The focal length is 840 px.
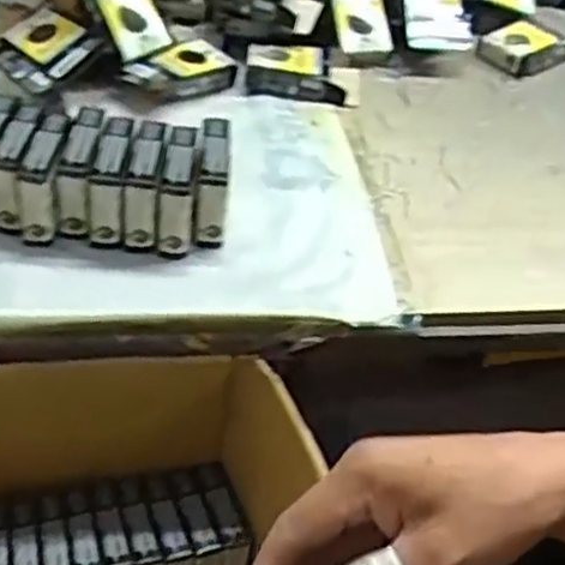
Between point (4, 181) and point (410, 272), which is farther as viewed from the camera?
point (410, 272)

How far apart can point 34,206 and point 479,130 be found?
1.292ft

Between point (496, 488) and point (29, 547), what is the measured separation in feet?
1.140

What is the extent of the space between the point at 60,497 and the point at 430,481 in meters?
0.343

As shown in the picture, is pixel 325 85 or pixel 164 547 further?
pixel 325 85

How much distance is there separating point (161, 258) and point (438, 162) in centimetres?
26.0

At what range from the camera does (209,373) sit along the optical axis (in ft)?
1.760

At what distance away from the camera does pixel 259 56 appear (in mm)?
729

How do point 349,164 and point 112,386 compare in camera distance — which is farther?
point 349,164

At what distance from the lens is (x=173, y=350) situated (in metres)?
0.520

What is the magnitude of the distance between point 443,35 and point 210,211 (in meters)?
0.384

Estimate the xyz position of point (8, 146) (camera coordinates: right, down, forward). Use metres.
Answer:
(-0.172, -0.085, 0.523)

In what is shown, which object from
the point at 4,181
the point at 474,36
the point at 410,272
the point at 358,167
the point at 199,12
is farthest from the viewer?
the point at 474,36

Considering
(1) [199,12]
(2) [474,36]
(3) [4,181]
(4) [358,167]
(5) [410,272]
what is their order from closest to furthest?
(3) [4,181]
(5) [410,272]
(4) [358,167]
(1) [199,12]
(2) [474,36]

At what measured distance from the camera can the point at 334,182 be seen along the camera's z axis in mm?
633

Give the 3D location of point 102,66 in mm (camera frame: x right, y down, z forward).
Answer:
(-141, -169, 661)

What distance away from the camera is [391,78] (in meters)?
0.789

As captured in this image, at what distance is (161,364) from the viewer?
1.721 ft

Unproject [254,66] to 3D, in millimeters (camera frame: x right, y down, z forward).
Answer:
(-24, -184, 724)

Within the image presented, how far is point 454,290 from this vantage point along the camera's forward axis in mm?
566

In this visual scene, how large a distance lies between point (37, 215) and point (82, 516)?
206 mm

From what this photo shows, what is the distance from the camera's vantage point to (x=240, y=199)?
592mm

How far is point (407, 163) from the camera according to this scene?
26.71 inches
